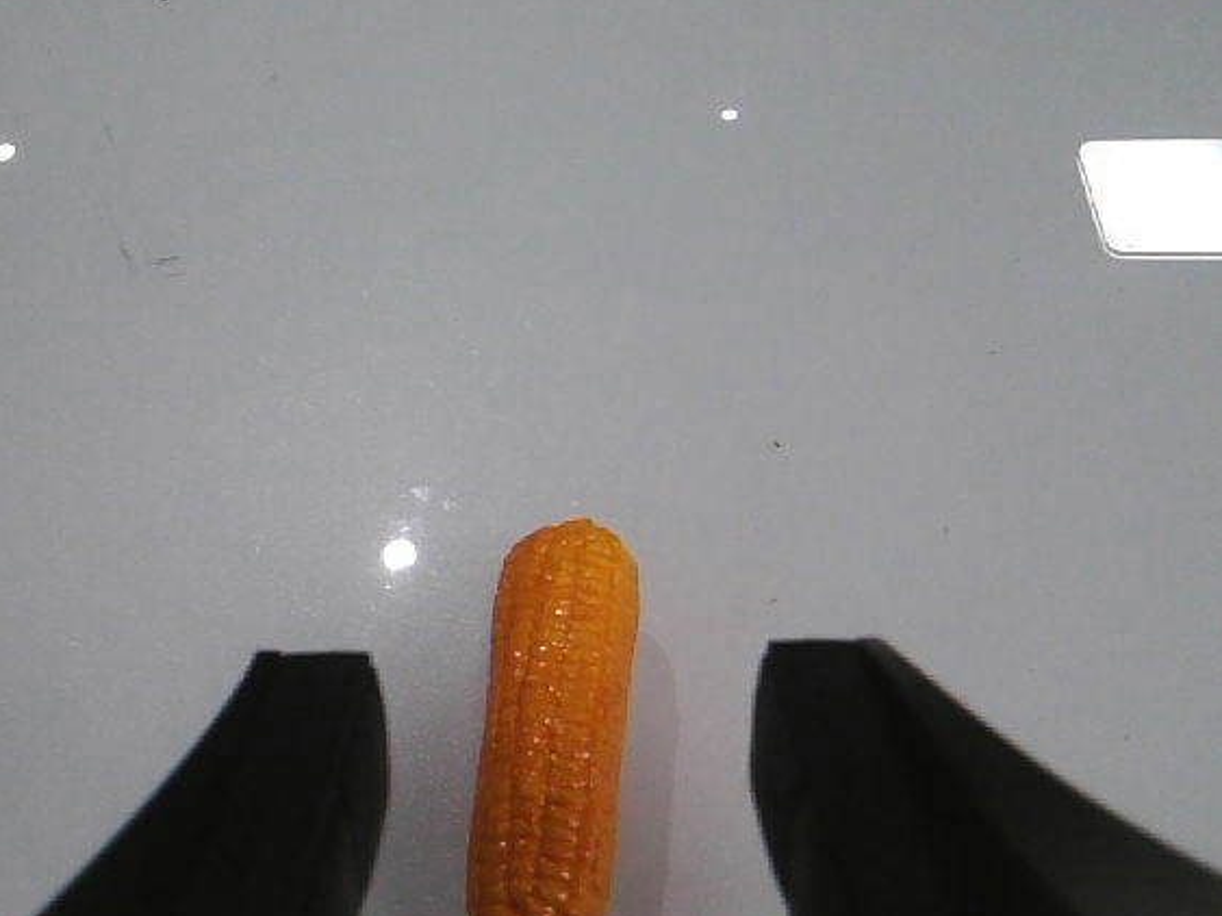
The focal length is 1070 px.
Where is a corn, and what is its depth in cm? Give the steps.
Location: (556, 743)
Edges: (483, 744), (626, 759)
Size in pixels = sqrt((626 - 483)^2 + (759 - 744)^2) = 144 px
Actual size ≈ 4.0 cm
Distance from the camera = focal length * actual size / size in pixels = 1070 * 4.0 / 144 = 29.7 cm
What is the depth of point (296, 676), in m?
0.107
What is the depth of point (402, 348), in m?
0.439
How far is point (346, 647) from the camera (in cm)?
35.9
